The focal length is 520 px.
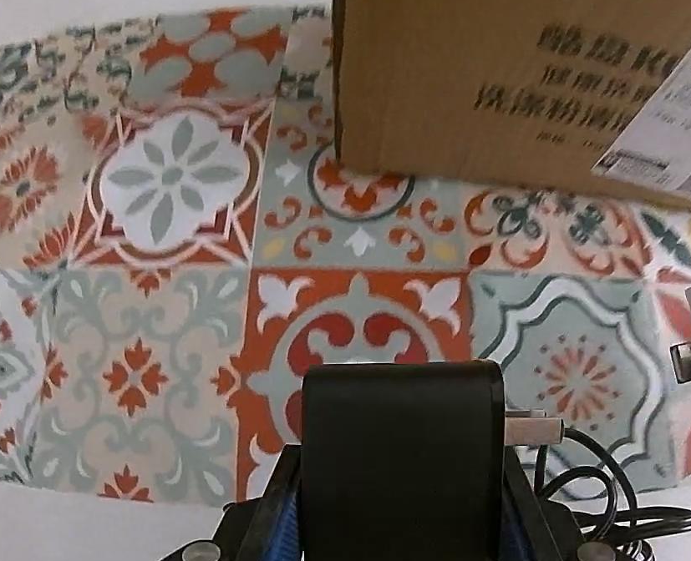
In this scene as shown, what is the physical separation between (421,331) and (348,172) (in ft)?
0.283

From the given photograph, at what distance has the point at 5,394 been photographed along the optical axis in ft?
0.634

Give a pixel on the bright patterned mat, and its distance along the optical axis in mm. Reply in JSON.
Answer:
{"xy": [151, 181], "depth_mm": 240}

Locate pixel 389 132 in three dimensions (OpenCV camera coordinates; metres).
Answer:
(0.018, -0.063, 0.210)

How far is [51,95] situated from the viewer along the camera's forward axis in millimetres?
273

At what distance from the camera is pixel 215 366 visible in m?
0.200

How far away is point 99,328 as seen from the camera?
20.7 cm

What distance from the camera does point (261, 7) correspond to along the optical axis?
30.4 centimetres

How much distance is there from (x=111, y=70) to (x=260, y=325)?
202mm

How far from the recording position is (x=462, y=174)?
0.232 metres

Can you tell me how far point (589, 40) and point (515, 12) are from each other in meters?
0.029

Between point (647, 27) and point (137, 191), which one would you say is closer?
point (647, 27)

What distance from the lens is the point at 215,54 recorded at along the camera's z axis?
0.925ft

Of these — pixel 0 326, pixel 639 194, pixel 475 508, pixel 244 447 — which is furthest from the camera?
pixel 639 194

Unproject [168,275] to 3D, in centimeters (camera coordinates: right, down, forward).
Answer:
(-7.8, -0.3, 21.8)

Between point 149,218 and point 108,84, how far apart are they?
0.113m

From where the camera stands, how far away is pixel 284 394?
19.6 centimetres

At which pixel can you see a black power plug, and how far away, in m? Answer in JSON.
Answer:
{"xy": [403, 482], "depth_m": 0.097}

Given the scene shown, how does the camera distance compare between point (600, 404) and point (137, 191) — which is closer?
point (600, 404)
